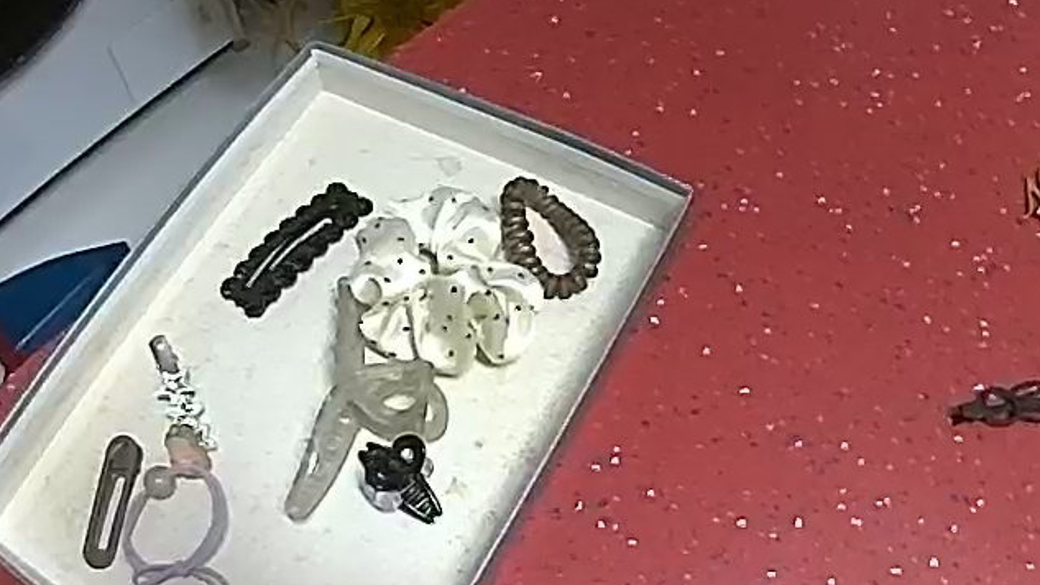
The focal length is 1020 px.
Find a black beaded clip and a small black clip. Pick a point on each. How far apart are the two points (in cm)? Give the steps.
Black beaded clip: at (335, 211), depth ~ 48.1 cm
Small black clip: at (125, 447), depth ~ 42.7 cm
Difference across the image ~ 13.9 cm
Depth difference = 48.1 - 42.7 = 5.4 cm
Straight-line distance = sqrt(difference across the image**2 + depth difference**2) = sqrt(13.9**2 + 5.4**2) = 14.9 cm
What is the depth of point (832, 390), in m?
0.43
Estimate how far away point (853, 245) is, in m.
0.47
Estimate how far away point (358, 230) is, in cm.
47.7
